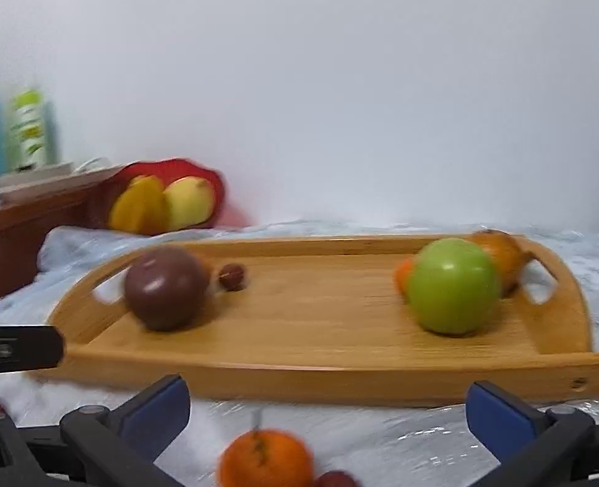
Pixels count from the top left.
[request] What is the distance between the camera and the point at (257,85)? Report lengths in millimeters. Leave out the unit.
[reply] 772
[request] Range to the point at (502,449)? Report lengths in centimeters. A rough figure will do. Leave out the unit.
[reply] 10
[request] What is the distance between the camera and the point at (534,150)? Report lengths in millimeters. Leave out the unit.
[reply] 690
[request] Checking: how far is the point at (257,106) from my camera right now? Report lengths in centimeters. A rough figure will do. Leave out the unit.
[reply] 78
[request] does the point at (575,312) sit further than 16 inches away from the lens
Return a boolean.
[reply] false
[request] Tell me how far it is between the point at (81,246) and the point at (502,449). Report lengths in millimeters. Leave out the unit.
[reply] 564
